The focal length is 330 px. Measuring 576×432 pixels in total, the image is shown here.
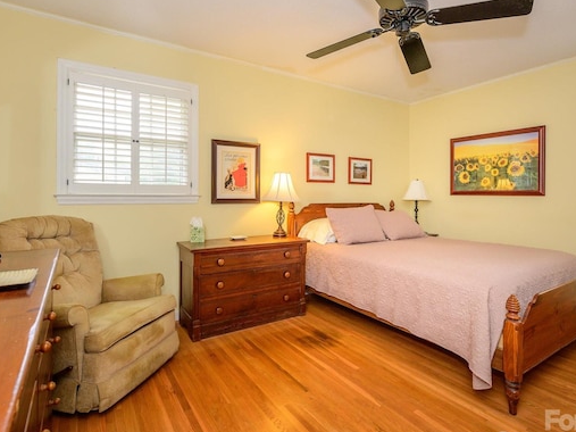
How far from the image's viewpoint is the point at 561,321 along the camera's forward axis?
218cm

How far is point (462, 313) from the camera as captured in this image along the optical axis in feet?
6.77

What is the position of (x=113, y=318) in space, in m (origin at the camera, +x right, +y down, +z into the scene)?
(-1.04, 0.61, 2.06)

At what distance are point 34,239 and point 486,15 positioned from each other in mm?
3141

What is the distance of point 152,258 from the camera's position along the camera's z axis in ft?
10.3

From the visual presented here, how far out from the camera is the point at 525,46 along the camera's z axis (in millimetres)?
2976

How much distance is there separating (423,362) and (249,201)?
7.15 ft

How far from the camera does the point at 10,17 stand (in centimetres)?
252

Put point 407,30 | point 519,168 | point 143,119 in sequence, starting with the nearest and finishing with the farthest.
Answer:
point 407,30 → point 143,119 → point 519,168

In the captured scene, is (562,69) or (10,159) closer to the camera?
(10,159)

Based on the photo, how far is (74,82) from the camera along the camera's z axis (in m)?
2.74

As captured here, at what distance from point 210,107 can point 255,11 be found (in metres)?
1.07

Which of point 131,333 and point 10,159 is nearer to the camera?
point 131,333

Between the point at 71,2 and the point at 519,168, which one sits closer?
the point at 71,2

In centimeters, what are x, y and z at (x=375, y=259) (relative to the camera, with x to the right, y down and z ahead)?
(75, 37, 283)

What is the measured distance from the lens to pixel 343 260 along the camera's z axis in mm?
3084

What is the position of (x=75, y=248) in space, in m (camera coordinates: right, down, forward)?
(-1.54, 0.23, 2.50)

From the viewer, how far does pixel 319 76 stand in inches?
151

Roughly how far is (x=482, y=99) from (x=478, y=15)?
2.56 metres

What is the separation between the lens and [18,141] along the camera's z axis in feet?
8.46

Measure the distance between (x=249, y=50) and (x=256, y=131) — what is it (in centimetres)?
79

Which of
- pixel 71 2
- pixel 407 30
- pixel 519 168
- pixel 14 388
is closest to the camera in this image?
pixel 14 388

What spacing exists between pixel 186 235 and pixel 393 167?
3054 millimetres
